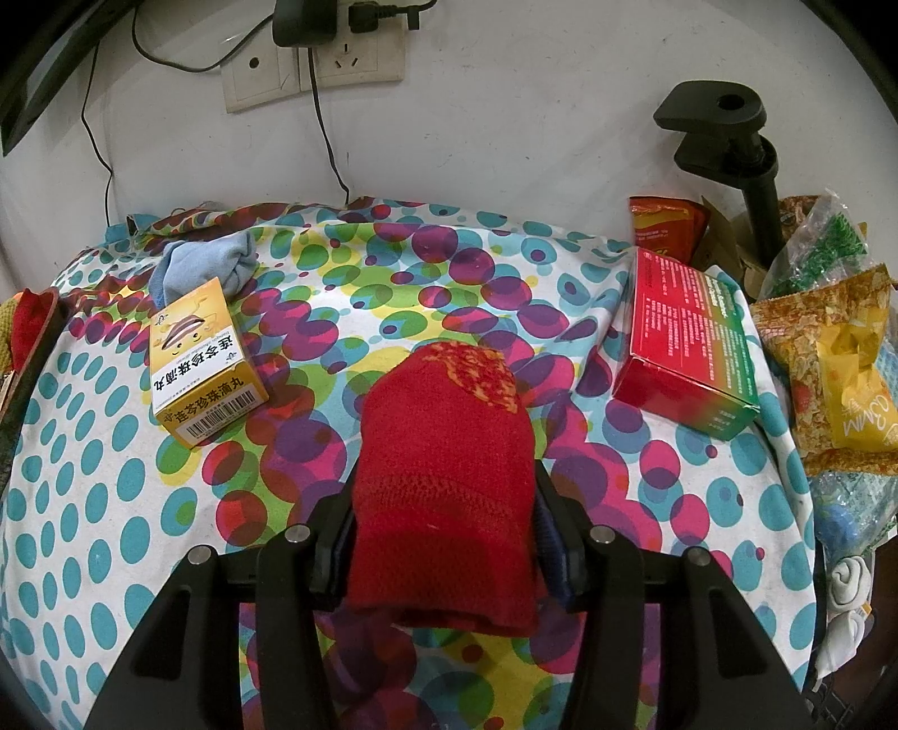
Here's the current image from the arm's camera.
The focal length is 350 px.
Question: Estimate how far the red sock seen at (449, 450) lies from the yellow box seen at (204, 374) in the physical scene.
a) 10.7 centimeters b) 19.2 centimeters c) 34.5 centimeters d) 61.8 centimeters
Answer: a

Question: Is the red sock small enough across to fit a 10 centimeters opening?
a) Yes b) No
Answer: a

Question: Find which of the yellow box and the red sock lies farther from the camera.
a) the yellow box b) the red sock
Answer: a

